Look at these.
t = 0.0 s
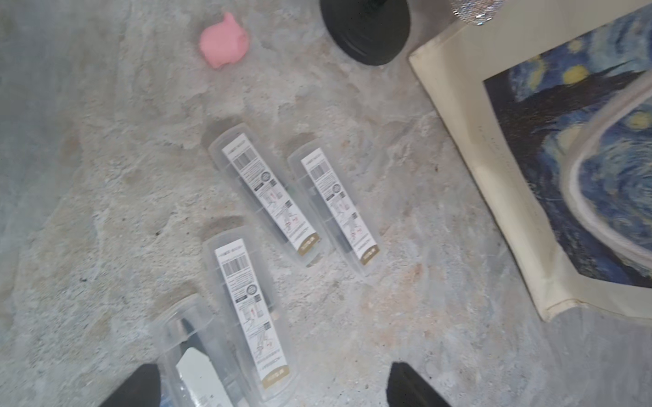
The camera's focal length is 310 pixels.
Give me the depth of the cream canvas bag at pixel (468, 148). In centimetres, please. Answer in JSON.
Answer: {"answer_cm": 38.9}
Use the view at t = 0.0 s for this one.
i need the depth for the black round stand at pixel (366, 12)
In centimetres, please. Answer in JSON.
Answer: {"answer_cm": 33.8}
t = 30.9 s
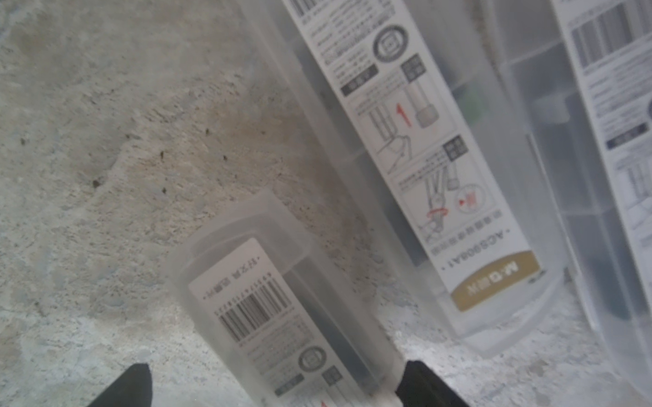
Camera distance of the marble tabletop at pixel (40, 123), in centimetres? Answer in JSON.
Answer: {"answer_cm": 8.6}
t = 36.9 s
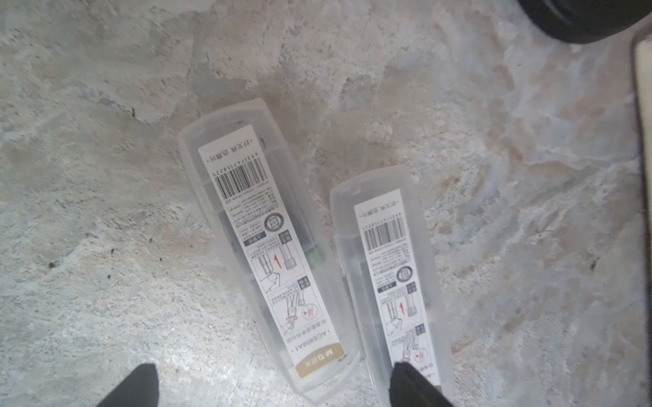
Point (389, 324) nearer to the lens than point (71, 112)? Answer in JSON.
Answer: {"answer": false}
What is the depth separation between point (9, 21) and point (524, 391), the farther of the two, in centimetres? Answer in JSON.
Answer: {"answer_cm": 12.0}
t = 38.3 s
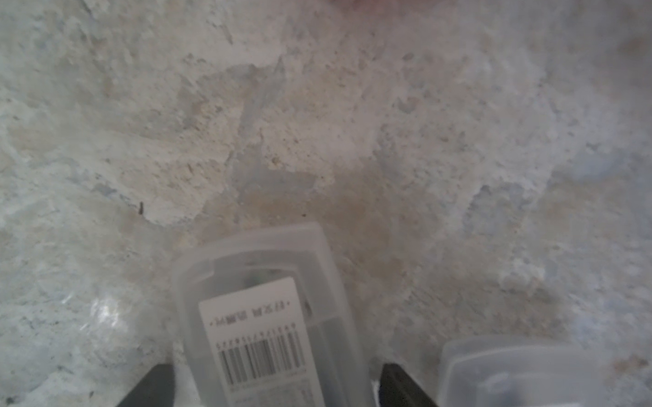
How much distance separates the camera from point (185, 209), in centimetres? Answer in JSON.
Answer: {"answer_cm": 8.2}
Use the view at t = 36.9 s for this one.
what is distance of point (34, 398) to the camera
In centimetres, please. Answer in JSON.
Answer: {"answer_cm": 11.9}
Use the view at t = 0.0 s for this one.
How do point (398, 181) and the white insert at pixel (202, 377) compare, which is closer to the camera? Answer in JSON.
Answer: {"answer": "white insert at pixel (202, 377)"}
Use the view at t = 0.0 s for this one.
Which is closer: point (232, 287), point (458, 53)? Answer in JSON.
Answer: {"answer": "point (232, 287)"}
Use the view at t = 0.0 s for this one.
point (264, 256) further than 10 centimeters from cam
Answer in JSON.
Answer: {"answer": true}
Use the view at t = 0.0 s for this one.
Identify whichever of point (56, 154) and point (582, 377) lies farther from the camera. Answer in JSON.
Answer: {"answer": "point (582, 377)"}
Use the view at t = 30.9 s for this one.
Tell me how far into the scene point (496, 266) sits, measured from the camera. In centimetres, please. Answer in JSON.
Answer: {"answer_cm": 9.3}
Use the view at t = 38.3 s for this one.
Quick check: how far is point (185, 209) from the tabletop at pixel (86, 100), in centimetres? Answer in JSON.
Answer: {"answer_cm": 3.7}
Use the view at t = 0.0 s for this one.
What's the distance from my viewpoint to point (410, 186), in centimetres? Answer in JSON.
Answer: {"answer_cm": 35.6}
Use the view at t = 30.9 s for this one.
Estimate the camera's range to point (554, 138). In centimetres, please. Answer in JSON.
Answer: {"answer_cm": 9.0}
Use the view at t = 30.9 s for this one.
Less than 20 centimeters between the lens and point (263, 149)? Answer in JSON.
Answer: {"answer": true}
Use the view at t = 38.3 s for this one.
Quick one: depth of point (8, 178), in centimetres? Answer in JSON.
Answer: {"answer_cm": 7.1}
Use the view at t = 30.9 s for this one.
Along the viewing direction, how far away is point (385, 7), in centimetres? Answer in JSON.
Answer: {"answer_cm": 7.7}
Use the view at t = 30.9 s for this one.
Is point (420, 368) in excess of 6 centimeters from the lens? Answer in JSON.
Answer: {"answer": true}
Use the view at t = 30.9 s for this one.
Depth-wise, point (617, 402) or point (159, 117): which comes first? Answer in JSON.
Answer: {"answer": "point (159, 117)"}
